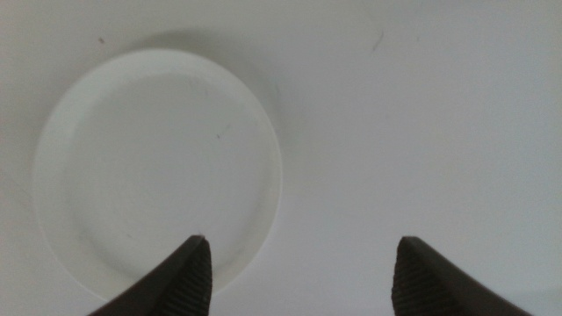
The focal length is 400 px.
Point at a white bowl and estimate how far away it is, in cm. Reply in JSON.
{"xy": [158, 167], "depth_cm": 29.4}
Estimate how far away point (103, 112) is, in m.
0.305
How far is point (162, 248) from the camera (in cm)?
29.0
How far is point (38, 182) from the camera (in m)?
0.302
